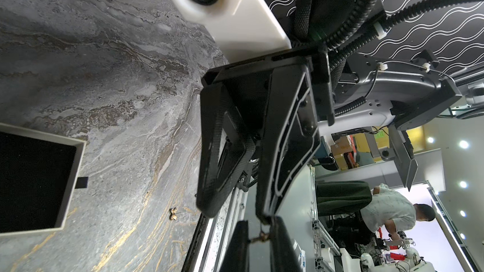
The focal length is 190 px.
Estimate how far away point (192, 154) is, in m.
0.342
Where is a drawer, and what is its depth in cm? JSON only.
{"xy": [76, 164], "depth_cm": 18.4}
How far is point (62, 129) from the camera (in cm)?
20.2
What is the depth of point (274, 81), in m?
0.119
